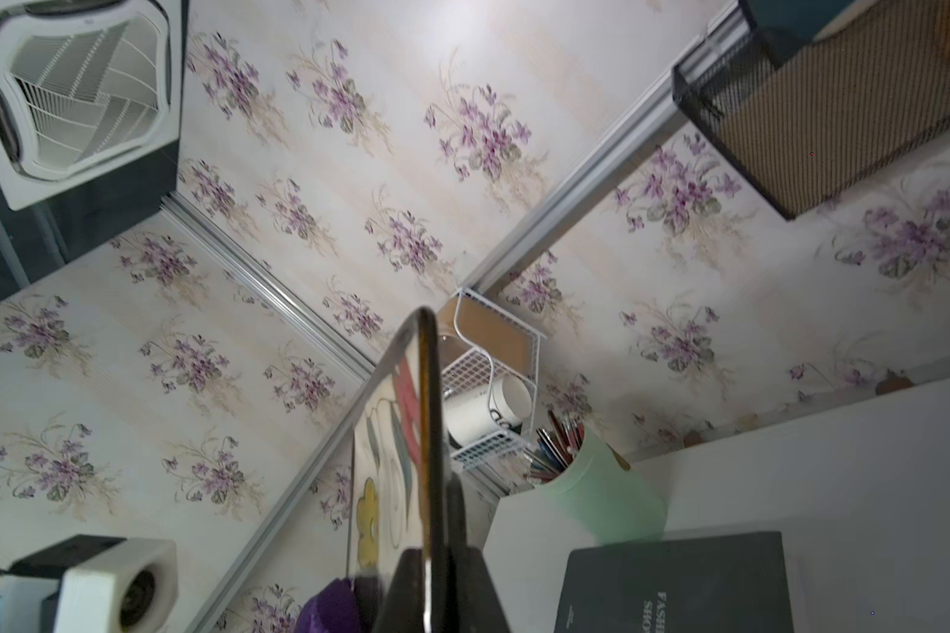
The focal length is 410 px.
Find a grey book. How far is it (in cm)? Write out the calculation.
Position in the image: (673, 625)
Edge pixels: (557, 617), (791, 617)
Size in the image = 791 − 557 = 234 px
Actual size ≈ 26.0 cm
Distance from the camera = focal length × actual size / size in the image = 410 × 26.0 / 234 = 45.6 cm
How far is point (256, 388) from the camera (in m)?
0.809
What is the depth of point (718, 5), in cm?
36.7
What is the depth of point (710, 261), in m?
0.495
